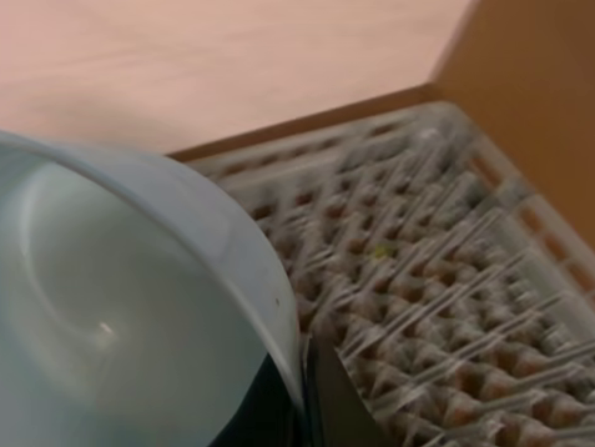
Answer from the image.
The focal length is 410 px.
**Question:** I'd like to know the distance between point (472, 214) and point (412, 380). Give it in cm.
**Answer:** 23.4 centimeters

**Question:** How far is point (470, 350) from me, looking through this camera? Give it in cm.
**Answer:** 42.8 centimeters

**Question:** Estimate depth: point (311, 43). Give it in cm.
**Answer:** 49.5 centimeters

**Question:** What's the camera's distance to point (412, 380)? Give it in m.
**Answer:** 0.403 meters

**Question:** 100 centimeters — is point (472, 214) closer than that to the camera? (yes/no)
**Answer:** yes

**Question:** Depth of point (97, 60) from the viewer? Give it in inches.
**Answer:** 14.6 inches

